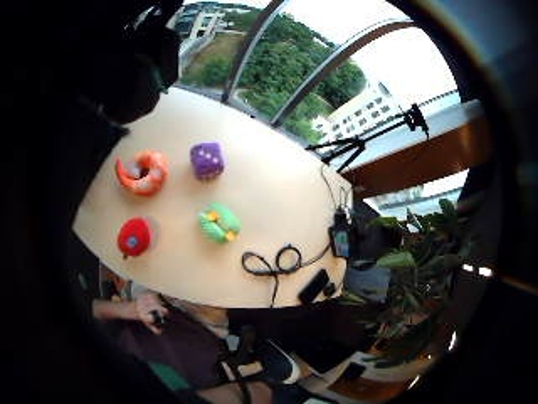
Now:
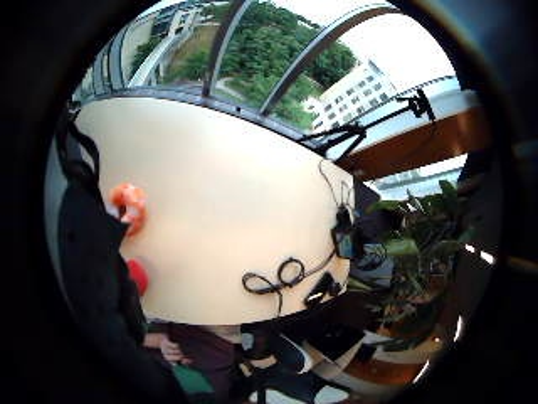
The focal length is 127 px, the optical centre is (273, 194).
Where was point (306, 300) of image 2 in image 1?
[301, 295]
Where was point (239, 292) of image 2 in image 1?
[237, 269]
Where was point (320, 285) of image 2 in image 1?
[315, 281]
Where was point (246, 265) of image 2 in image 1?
[247, 244]
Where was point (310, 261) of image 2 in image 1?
[307, 252]
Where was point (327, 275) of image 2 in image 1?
[323, 271]
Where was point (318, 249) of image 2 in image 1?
[316, 242]
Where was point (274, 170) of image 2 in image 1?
[281, 166]
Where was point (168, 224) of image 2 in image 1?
[182, 194]
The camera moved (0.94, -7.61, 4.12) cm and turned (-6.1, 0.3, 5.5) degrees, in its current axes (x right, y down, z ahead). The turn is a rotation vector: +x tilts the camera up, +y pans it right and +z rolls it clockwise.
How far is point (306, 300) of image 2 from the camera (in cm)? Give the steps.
In image 1: (301, 295)
Lens distortion: too large to triangulate
Estimated depth ≈ 34.5 cm
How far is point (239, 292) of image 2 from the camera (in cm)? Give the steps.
In image 1: (237, 269)
Lens distortion: too large to triangulate
Estimated depth ≈ 26.8 cm
